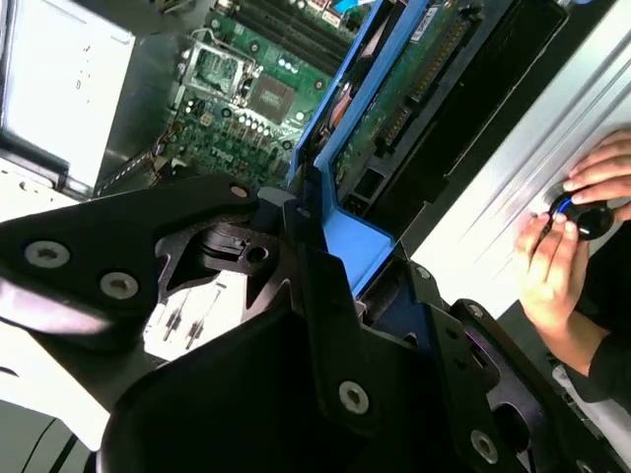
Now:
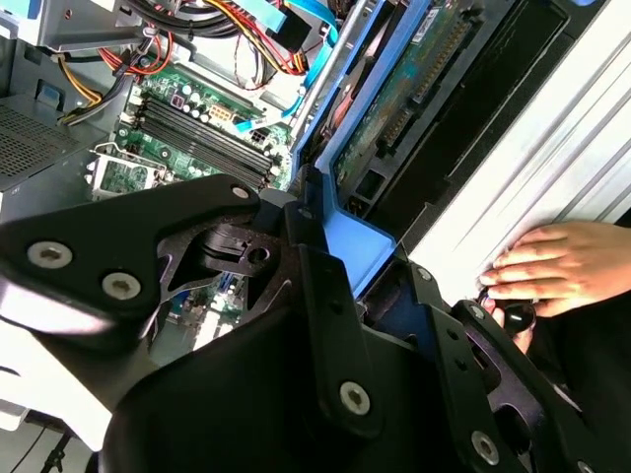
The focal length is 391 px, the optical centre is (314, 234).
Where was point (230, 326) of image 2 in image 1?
hidden
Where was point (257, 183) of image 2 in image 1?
hidden
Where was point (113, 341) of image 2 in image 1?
on the gripper
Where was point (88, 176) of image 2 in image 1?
[182, 65]
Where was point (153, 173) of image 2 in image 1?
[242, 67]
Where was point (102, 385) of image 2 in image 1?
on the gripper
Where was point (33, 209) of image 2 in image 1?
[144, 76]
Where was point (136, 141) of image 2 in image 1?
[227, 32]
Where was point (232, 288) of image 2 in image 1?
hidden
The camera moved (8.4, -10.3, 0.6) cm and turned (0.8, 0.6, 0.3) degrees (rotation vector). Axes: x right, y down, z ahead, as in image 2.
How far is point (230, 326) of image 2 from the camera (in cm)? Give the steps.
Match in image 1: hidden, so can't triangulate
Estimated depth ≈ 47.9 cm
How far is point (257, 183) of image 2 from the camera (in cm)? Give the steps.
Match in image 1: hidden, so can't triangulate
Estimated depth ≈ 39.6 cm
